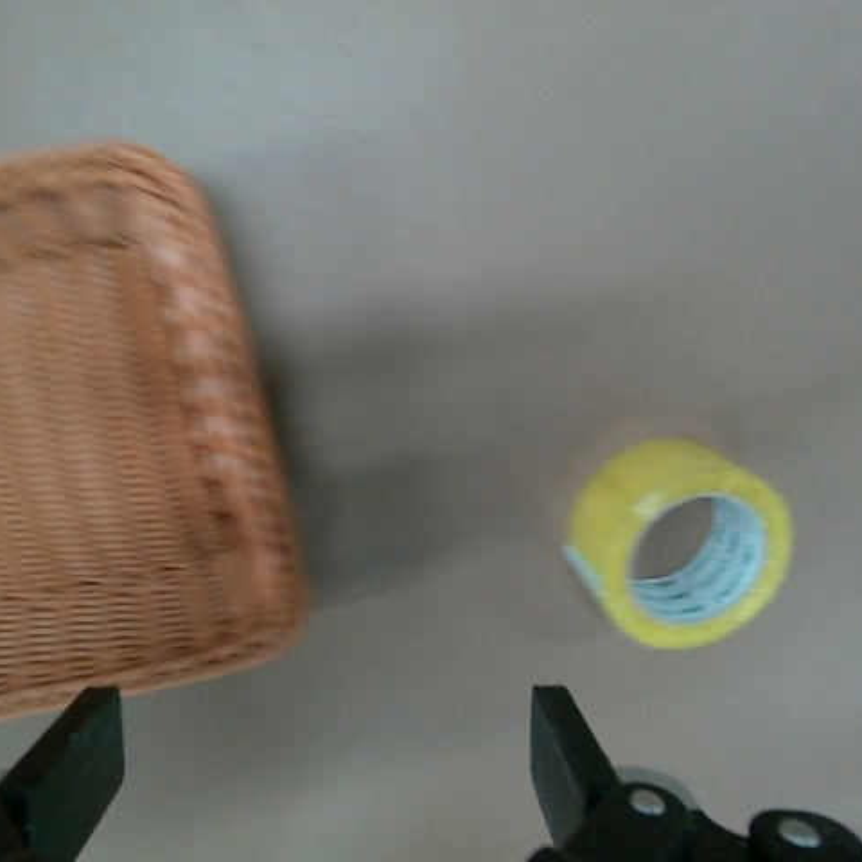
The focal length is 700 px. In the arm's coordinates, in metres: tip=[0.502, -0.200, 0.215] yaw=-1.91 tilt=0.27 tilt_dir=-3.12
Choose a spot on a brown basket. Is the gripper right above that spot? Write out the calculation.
Brown basket: at (40, 512)
Spot straight below the gripper: (310, 419)
Offset right in the picture: about -0.145 m
Offset up in the picture: about -0.043 m
Picture right, in the arm's axes = (cos(yaw), sin(yaw)) = (cos(-1.91), sin(-1.91)) = (-0.333, -0.943)
Picture up, in the arm's axes = (-sin(yaw), cos(yaw)) = (0.943, -0.333)
Move = offset right * picture right + offset up * picture up = -0.145 * (-0.333, -0.943) + (-0.043) * (0.943, -0.333) = (0.008, 0.151) m
Target = tip + move = (0.502, -0.200) + (0.008, 0.151) = (0.510, -0.049) m
Length of the move = sqrt(0.008^2 + 0.151^2) = 0.151 m
Lined up (within 0.02 m)? 0.151 >= 0.02, so no
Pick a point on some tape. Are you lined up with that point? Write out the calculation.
Tape: at (692, 606)
Spot straight below the gripper: (310, 419)
Offset right in the picture: about 0.211 m
Offset up in the picture: about -0.112 m
Picture right, in the arm's axes = (cos(yaw), sin(yaw)) = (cos(-1.91), sin(-1.91)) = (-0.333, -0.943)
Picture up, in the arm's axes = (-sin(yaw), cos(yaw)) = (0.943, -0.333)
Move = offset right * picture right + offset up * picture up = 0.211 * (-0.333, -0.943) + (-0.112) * (0.943, -0.333) = (-0.176, -0.162) m
Target = tip + move = (0.502, -0.200) + (-0.176, -0.162) = (0.326, -0.362) m
Length of the move = sqrt((-0.176)^2 + (-0.162)^2) = 0.239 m
Lined up (within 0.02 m)? 0.239 >= 0.02, so no
